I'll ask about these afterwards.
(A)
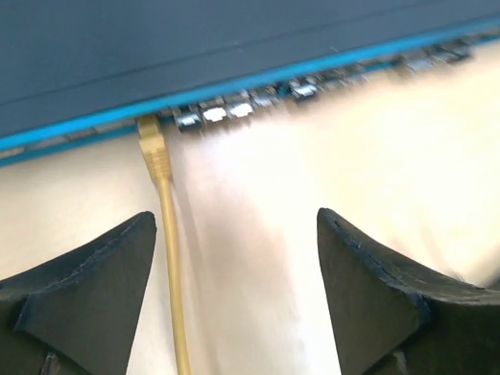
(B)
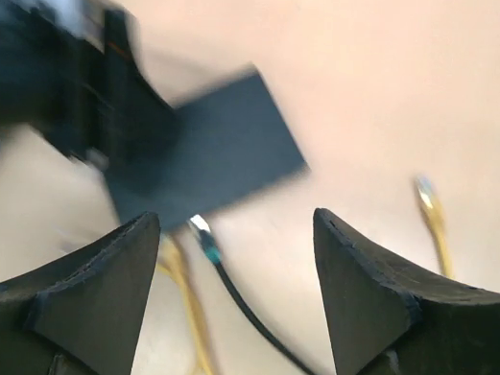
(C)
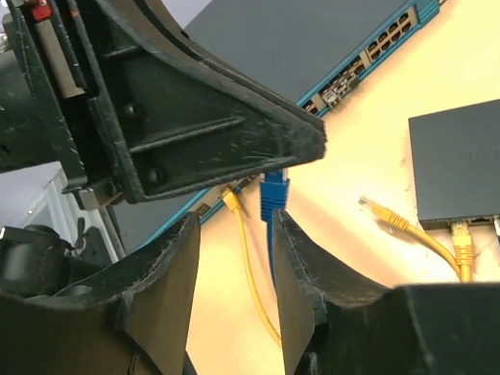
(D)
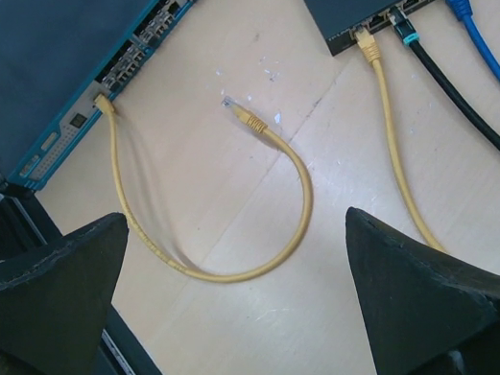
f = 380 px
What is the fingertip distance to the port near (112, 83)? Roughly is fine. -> 32 centimeters
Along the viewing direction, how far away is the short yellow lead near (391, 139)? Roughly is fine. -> 28 centimeters
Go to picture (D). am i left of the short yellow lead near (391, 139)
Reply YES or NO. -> YES
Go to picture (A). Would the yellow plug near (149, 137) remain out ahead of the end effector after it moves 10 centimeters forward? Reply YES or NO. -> NO
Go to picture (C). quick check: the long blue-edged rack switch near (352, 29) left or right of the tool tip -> right
